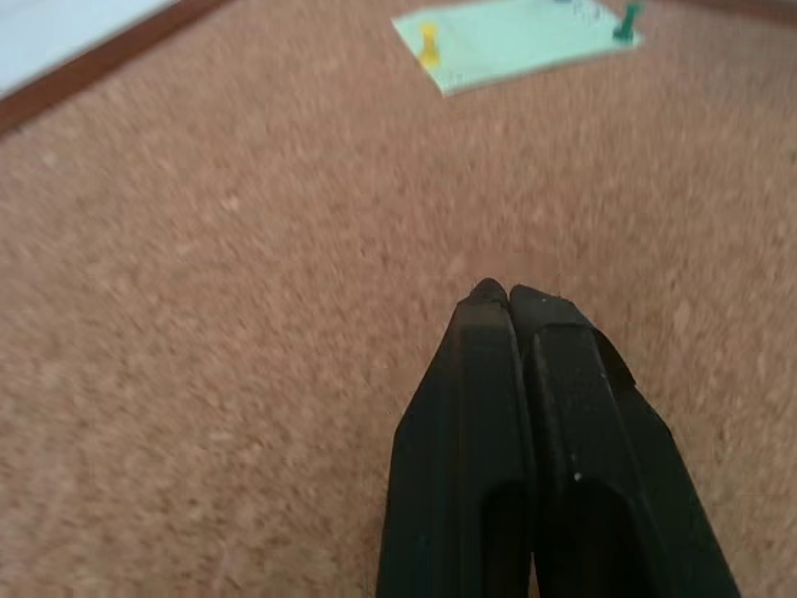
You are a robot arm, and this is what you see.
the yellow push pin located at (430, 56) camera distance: 188 mm
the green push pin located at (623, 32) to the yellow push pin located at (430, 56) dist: 68 mm
